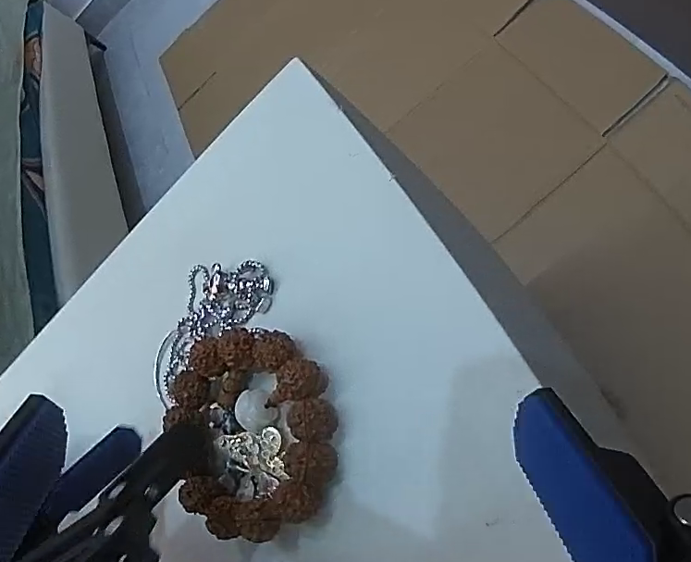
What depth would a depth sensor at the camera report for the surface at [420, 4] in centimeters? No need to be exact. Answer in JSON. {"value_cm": 89}
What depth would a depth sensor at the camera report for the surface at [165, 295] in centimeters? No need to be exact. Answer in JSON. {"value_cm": 32}
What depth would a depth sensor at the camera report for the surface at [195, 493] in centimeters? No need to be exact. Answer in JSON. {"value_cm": 23}
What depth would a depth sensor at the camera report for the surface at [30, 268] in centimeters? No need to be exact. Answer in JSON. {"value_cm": 69}
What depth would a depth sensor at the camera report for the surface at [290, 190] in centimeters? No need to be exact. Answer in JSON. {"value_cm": 29}
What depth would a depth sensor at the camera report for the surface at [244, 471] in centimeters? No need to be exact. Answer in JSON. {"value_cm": 24}
